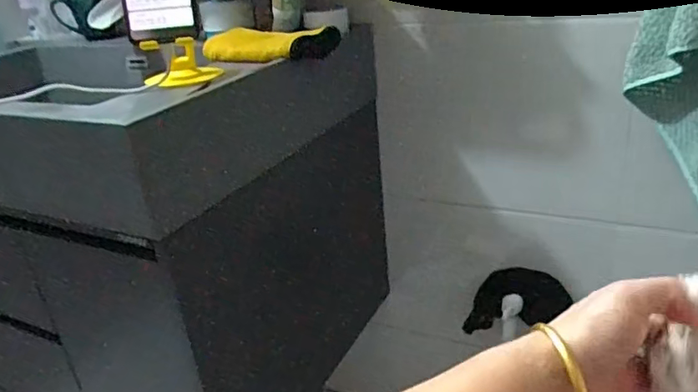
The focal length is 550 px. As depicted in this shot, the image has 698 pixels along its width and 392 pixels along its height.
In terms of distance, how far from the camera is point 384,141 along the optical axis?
953mm

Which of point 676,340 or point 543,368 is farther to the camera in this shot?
point 676,340

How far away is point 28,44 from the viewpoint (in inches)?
42.82

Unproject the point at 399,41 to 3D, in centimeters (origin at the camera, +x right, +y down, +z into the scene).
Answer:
(8.1, -24.8, 87.4)

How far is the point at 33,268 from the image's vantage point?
3.600 ft

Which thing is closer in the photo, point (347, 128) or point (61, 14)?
point (347, 128)

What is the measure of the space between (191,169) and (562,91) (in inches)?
20.97

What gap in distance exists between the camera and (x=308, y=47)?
721mm

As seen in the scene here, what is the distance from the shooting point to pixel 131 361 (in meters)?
1.315

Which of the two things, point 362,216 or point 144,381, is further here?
point 144,381

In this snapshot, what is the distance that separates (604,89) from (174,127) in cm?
57.0

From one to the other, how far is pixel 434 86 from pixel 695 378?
2.143 ft

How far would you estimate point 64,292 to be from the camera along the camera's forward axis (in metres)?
1.181

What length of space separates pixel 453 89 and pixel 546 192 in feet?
0.713

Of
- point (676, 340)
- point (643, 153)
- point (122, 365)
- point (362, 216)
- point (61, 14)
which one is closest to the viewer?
point (676, 340)

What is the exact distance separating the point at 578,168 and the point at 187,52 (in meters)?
0.573

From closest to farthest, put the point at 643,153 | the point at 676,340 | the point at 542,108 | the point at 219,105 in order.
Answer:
1. the point at 676,340
2. the point at 219,105
3. the point at 643,153
4. the point at 542,108

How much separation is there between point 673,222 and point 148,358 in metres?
1.169

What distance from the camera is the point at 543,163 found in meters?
0.841

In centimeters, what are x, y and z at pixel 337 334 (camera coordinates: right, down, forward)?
(-2.0, 24.0, 94.9)

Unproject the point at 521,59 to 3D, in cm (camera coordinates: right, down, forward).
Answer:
(25.5, -20.2, 80.6)

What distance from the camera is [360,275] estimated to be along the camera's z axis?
3.183 feet

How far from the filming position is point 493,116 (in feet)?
2.818
